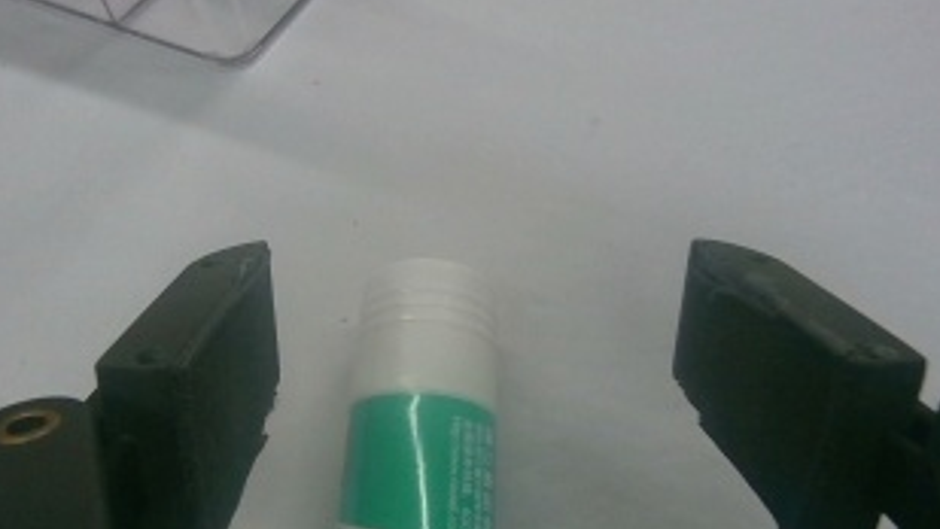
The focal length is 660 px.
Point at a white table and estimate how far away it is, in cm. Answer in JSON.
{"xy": [701, 110], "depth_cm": 17.1}
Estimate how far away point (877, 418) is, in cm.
7.1
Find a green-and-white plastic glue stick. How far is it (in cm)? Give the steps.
Position in the image: (421, 487)
Opposite edges: (344, 456), (493, 460)
Apparent size = √((493 - 344)² + (460 - 456)²) = 149 px
Actual size ≈ 2.4 cm
Distance from the camera = focal length · actual size / apparent size = 660 · 2.4 / 149 = 10.6 cm
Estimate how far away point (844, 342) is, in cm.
7.2
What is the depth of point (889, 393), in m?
0.070
